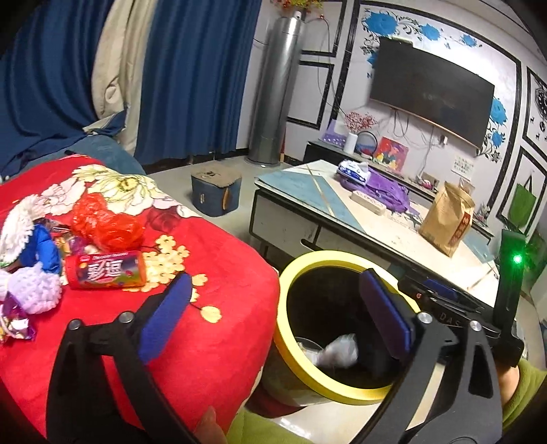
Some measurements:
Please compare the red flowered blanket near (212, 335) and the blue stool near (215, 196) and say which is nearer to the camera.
red flowered blanket
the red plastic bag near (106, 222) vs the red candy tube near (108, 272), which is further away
red plastic bag
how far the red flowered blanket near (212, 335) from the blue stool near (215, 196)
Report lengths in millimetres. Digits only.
1158
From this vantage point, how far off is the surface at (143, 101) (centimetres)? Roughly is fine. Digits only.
128
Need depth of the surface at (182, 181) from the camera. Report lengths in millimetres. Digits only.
1661
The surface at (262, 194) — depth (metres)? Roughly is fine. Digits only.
0.84
